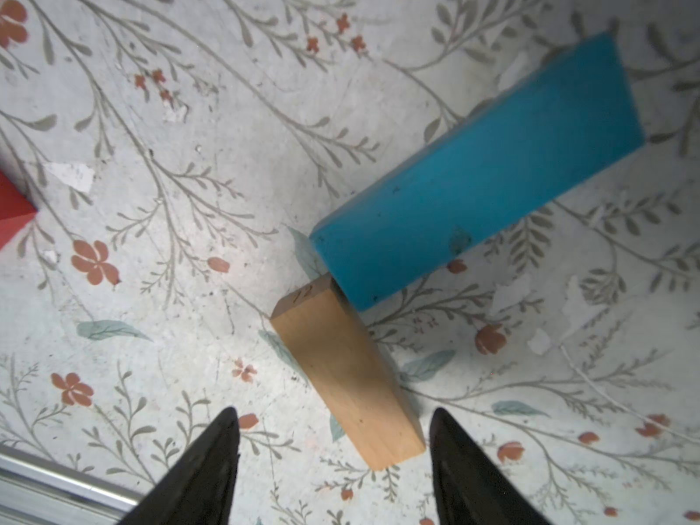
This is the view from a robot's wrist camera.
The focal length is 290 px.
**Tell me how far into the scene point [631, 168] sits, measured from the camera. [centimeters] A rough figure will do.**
10cm

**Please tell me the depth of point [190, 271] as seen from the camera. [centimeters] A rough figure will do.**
11cm

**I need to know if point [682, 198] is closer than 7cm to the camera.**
no

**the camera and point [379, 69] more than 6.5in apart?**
no

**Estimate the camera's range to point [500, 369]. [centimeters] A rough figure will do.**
12cm

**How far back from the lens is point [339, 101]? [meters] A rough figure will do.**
0.09m

